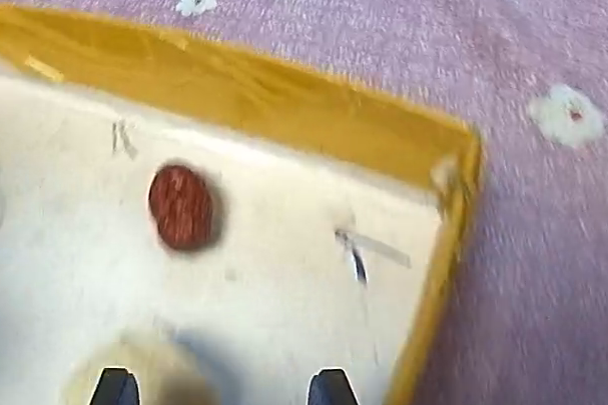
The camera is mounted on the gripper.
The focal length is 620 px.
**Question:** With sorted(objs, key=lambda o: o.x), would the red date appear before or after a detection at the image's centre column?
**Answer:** before

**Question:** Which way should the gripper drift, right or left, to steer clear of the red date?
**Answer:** right

